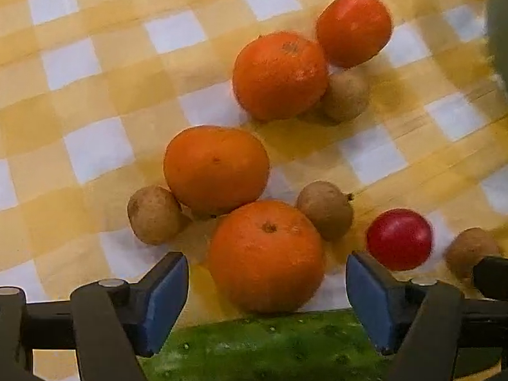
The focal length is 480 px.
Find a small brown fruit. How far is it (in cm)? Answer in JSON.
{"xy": [326, 207], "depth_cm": 20.3}
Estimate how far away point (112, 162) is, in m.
0.223
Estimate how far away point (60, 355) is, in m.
0.174
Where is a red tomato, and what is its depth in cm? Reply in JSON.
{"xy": [398, 239], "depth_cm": 20.2}
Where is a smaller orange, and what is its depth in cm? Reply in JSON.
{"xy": [355, 27], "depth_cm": 24.4}
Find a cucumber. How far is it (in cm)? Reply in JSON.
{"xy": [319, 353], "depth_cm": 15.8}
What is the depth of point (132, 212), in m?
0.196
